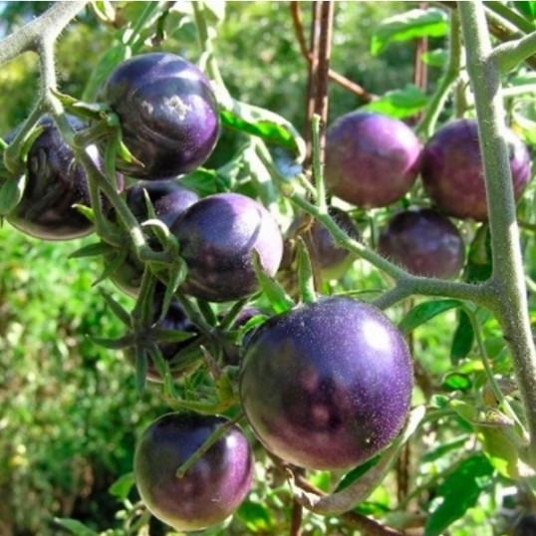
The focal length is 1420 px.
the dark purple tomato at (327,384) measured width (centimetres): 3.7
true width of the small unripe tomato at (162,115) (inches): 1.3
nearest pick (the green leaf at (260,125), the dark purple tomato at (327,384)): dark purple tomato
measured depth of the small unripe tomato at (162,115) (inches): 14.1
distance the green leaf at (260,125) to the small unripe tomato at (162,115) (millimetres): 60
